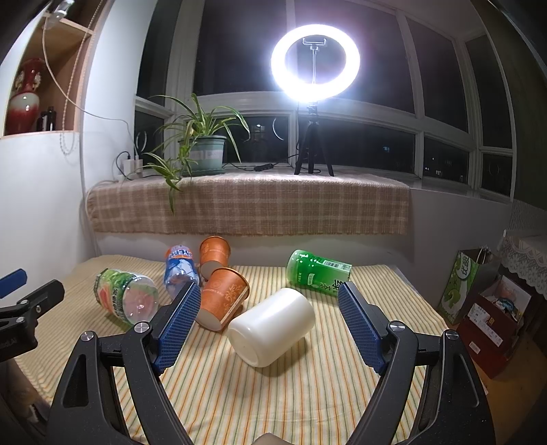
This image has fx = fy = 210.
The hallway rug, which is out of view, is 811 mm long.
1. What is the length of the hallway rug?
The hallway rug is 811 mm long.
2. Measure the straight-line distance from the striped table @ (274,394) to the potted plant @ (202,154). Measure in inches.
~22.7in
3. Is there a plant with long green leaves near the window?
Yes, a plant with long green leaves sits near the window.
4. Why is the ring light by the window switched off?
The ring light is not off; it is glowing brightly.
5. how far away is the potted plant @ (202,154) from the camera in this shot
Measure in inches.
~21.8in
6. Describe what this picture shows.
Several cans, brown cups and a white rounded object lie on a striped surface in front of black gripper fingers, with a potted plant and a lit ring light by the dark windows behind.
